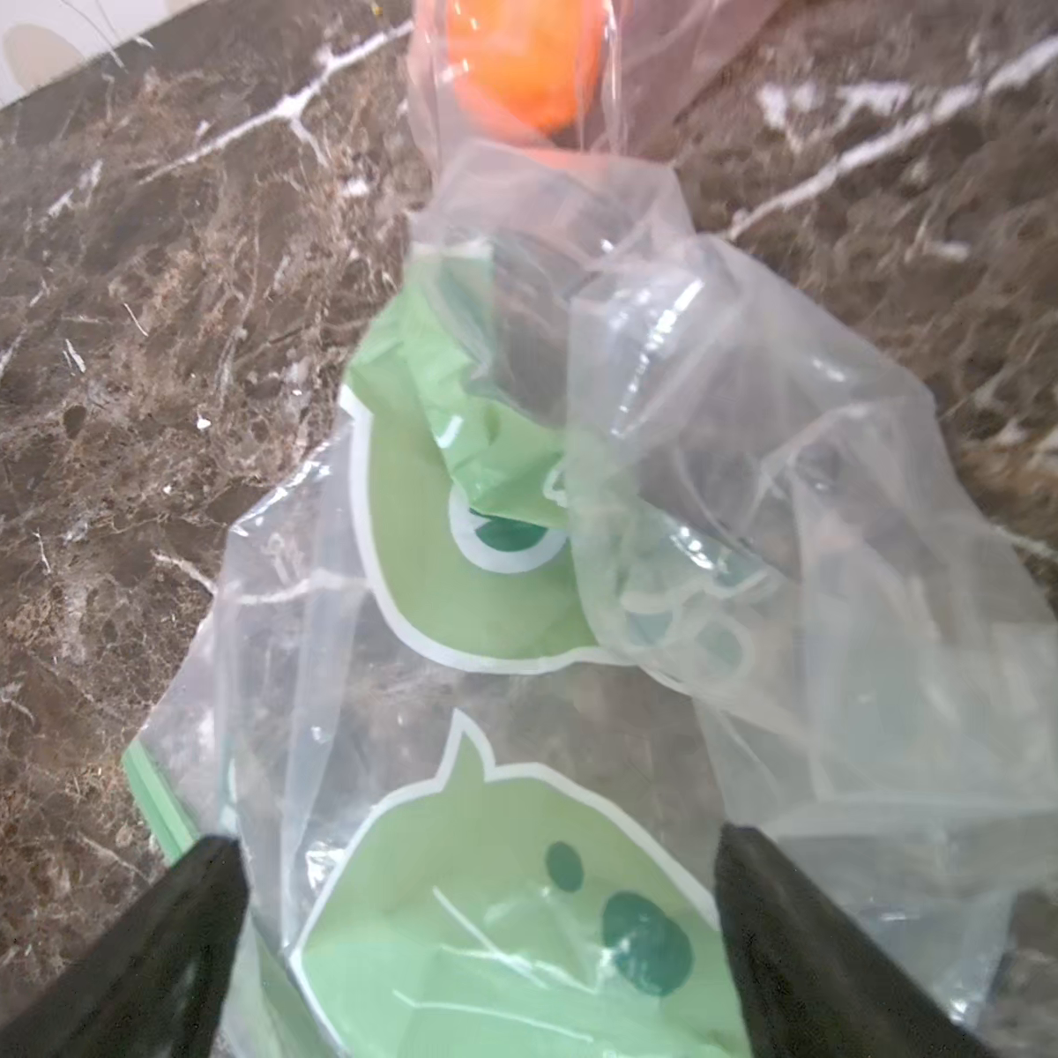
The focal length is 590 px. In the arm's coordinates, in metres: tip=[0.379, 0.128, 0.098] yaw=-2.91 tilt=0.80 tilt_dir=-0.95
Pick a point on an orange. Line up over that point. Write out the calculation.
Orange: pixel (525, 49)
Where the gripper would land: (585, 792)
Error right in the picture ≈ -0.002 m
Error up in the picture ≈ 0.202 m
Picture right, in the arm's axes = (cos(yaw), sin(yaw)) = (cos(-2.91), sin(-2.91)) = (-0.973, -0.230)
Picture up, in the arm's axes = (-sin(yaw), cos(yaw)) = (0.230, -0.973)
Move = error right · picture right + error up · picture up = -0.002 · (-0.973, -0.230) + 0.202 · (0.230, -0.973) = (0.048, -0.196) m
New position = tip + move = (0.379, 0.128) + (0.048, -0.196) = (0.427, -0.068) m
Distance to move = √(0.048² + (-0.196)²) = 0.202 m
Lined up to begin with (within 0.02 m)? 0.202 ≥ 0.02, so no
